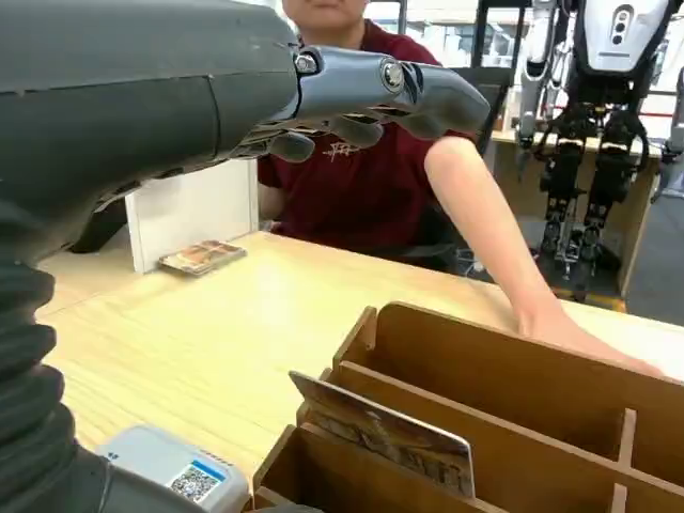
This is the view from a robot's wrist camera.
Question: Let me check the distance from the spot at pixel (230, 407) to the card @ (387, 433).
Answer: Approx. 226 mm.

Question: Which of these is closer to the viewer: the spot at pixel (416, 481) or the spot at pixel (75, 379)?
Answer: The spot at pixel (416, 481).

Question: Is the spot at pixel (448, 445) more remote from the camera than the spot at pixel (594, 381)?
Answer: No.

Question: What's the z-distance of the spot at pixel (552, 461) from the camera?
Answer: Approx. 130 mm.

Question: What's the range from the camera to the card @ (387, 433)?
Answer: Approx. 123 mm.

